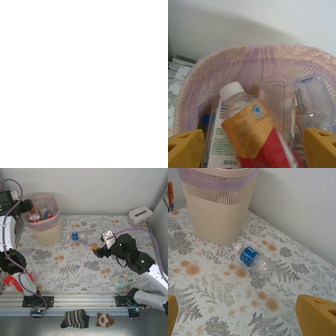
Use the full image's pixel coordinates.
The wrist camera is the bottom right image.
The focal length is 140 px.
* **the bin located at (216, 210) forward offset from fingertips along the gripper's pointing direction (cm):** 39.2
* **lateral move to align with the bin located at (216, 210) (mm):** 64 left
